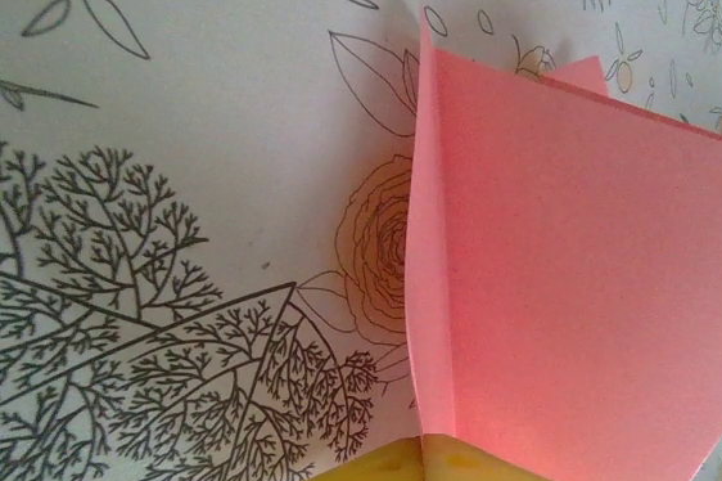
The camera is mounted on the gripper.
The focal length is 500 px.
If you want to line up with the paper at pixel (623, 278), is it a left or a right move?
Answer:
Right
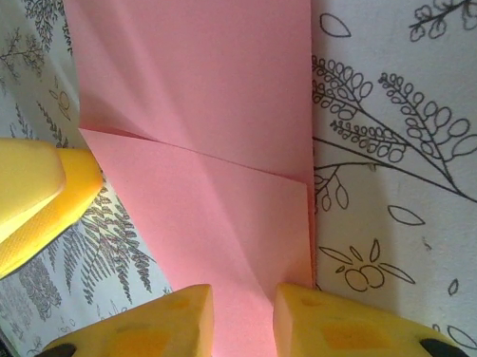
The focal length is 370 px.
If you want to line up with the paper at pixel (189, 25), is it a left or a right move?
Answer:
Left
